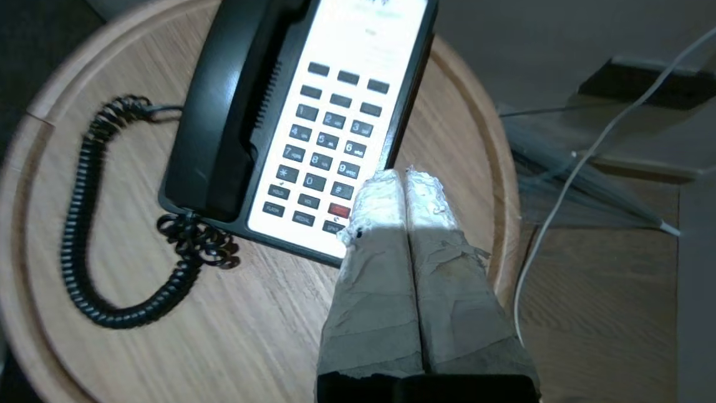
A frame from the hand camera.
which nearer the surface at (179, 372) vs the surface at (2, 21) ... surface at (179, 372)
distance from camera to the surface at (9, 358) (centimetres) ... 56.2
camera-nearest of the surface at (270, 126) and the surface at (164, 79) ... surface at (270, 126)
